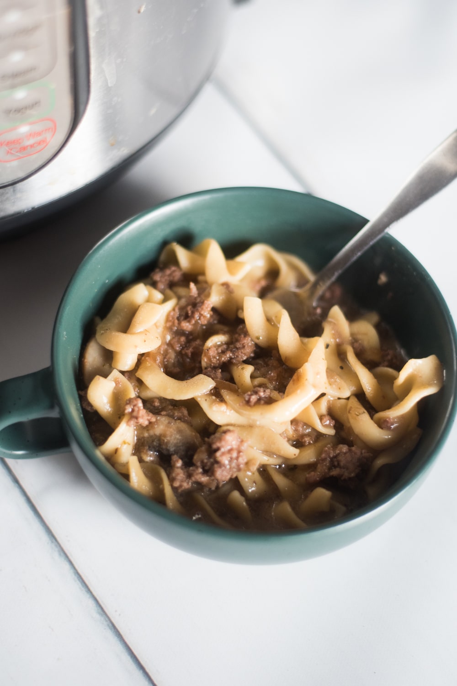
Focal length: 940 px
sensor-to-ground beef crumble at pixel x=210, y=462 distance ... 0.276 m
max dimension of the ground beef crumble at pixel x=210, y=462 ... 0.025 m
